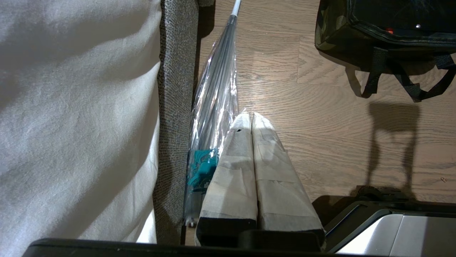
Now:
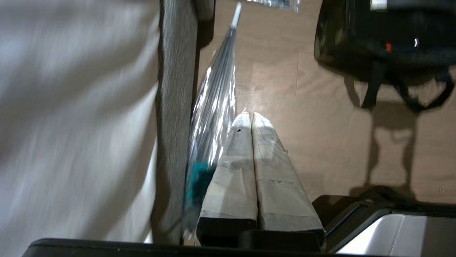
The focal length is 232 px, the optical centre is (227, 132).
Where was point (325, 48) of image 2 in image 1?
[326, 36]
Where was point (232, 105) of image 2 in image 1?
[233, 95]
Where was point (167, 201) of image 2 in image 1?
[169, 183]
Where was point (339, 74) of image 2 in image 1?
[340, 63]
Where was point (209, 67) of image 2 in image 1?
[210, 57]
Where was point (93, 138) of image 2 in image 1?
[96, 101]
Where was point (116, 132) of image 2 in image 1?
[119, 100]
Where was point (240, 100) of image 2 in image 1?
[241, 89]
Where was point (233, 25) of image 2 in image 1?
[234, 14]
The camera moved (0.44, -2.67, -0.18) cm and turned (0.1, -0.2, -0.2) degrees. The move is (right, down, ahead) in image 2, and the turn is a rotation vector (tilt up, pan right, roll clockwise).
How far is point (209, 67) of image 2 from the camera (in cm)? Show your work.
Match in image 1: (210, 57)
Lens distortion: small
Corrected for the turn = (210, 57) rotated by (-0.1, 0.2, 0.2) degrees = (211, 57)
Parallax in y = 57 - 67 = -10 px
Pixels from centre = 57 - 132 = -75 px
Depth = (focal length * move down - pixels from centre * move ahead) / parallax = (232 * (-2.67) - (-75) * (-0.18)) / (-10) = (-619.44 - 13.5) / (-10) = -632.94 / (-10) = 63.3 cm
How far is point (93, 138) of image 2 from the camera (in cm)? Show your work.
Match in image 1: (96, 101)
Lens distortion: small
Corrected for the turn = (96, 101) rotated by (-0.1, 0.2, 0.2) degrees = (97, 101)
Parallax in y = 101 - 138 = -37 px
Pixels from centre = 101 - 132 = -31 px
Depth = (focal length * move down - pixels from centre * move ahead) / parallax = (232 * (-2.67) - (-31) * (-0.18)) / (-37) = (-619.44 - 5.58) / (-37) = -625.02 / (-37) = 16.9 cm
